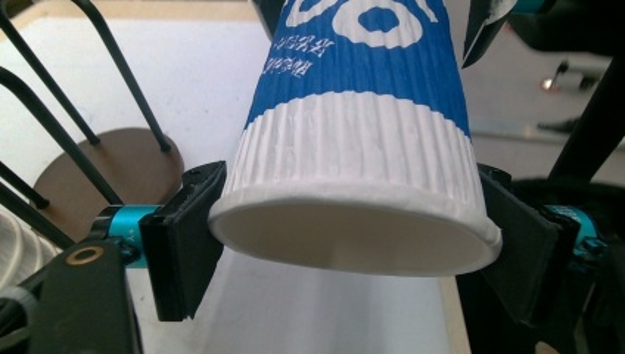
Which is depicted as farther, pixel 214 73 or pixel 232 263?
pixel 214 73

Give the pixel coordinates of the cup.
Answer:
(354, 236)

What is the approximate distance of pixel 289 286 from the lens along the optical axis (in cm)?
19.8

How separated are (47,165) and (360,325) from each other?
0.28m

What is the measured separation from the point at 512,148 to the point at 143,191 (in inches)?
51.00

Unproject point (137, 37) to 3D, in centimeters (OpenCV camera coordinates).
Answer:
(-22.7, -18.1, 41.3)

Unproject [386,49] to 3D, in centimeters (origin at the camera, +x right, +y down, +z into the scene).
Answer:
(1.7, -2.8, 7.1)

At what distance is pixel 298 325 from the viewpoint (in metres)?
0.18

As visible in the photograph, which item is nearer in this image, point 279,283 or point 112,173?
point 279,283

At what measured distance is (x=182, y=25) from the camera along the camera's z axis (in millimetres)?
431

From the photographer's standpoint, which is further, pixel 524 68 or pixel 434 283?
pixel 524 68

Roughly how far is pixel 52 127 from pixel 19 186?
0.303 ft

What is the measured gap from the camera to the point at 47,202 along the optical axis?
0.744 feet

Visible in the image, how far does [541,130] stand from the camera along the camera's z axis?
1244mm

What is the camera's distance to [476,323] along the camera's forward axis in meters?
0.19

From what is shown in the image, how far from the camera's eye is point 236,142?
28.1cm

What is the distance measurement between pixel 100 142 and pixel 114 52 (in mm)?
103

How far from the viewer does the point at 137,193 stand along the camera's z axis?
23.2 centimetres
